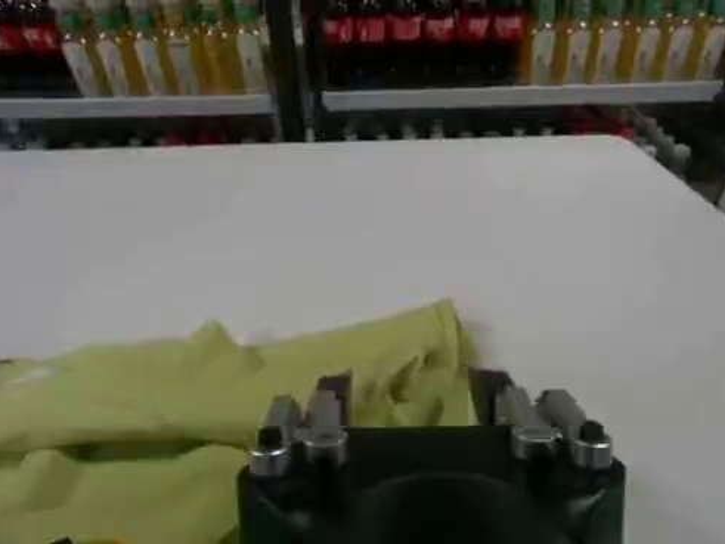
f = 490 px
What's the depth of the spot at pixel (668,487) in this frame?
about 21.8 centimeters

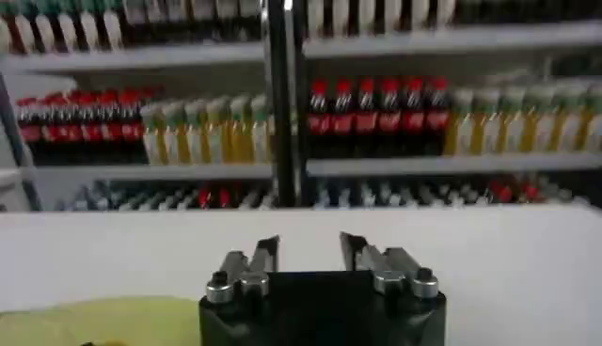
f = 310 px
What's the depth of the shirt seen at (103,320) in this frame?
about 25.8 centimeters

